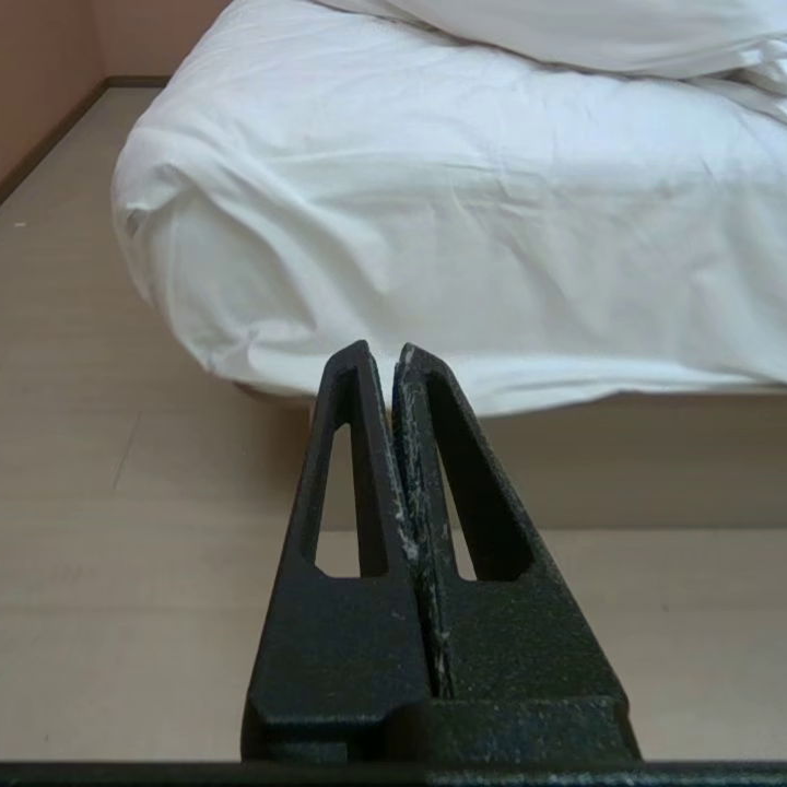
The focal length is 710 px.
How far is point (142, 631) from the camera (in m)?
0.86
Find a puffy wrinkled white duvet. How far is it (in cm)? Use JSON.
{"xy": [392, 187], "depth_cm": 64.7}
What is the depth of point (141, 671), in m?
0.82
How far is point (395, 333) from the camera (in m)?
0.72
